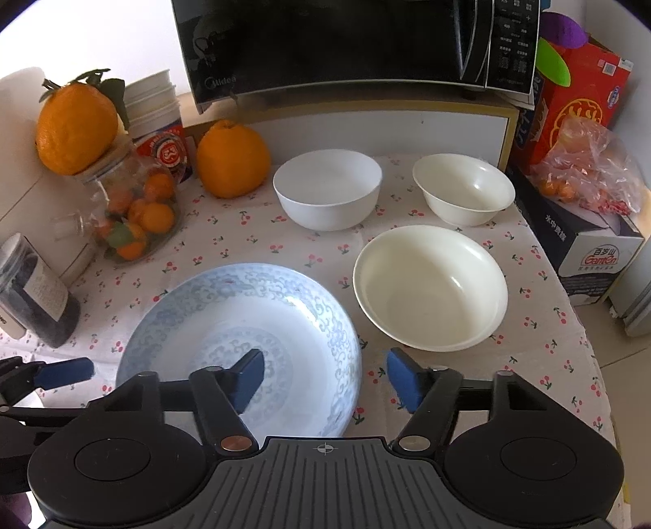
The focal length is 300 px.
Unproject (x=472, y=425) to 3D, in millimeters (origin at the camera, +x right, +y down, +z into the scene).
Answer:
(94, 101, 158)

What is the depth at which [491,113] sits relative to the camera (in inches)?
14.71

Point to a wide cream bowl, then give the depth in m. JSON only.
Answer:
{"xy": [430, 286], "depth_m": 0.252}

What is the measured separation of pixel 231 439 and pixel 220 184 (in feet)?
1.091

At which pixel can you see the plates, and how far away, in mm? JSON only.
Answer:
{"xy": [244, 338], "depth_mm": 223}

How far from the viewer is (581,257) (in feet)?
1.402

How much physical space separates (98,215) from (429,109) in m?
0.448

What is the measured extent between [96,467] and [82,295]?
351 mm

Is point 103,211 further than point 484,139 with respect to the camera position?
No

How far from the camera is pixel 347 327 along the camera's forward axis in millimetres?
189

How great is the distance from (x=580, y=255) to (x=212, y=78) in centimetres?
65.7

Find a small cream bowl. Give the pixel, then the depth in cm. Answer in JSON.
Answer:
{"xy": [463, 189], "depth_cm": 33.1}

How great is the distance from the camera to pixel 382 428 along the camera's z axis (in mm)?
180

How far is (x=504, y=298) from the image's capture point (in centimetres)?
18.9

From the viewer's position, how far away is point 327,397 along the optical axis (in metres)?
0.184

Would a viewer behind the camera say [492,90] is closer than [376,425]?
No

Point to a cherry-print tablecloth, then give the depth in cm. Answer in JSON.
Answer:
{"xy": [490, 358], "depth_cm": 20.3}

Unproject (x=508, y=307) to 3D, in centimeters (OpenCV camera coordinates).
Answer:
(16.1, 3.6, 23.1)

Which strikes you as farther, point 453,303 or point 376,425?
point 453,303

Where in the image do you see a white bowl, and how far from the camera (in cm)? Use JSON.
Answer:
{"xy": [327, 189], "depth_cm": 34.7}

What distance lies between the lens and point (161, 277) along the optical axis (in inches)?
11.21

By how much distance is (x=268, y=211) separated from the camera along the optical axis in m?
0.345
